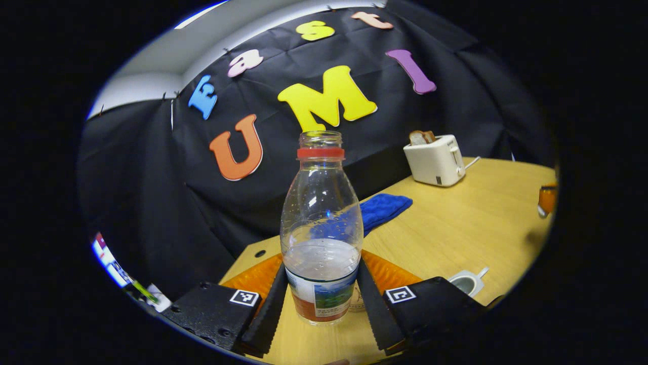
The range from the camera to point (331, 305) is 9.3 cm.
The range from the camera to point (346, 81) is 53.3 cm.
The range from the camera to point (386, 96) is 52.9 cm.
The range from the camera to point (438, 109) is 51.5 cm.
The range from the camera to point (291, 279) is 9.7 cm.
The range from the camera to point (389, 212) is 42.4 cm.
